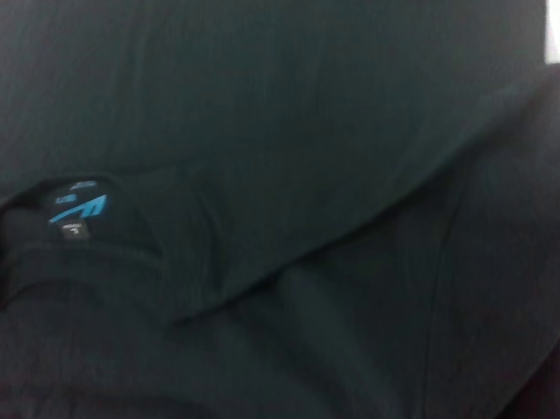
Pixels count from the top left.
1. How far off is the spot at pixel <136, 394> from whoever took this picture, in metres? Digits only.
0.292
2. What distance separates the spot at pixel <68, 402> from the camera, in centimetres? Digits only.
31.3
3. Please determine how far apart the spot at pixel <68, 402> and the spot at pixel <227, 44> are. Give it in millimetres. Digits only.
235
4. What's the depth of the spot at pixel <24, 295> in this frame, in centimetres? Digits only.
36.5
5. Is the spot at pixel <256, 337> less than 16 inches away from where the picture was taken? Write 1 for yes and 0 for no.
1
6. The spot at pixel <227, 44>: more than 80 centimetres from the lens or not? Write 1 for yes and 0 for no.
0
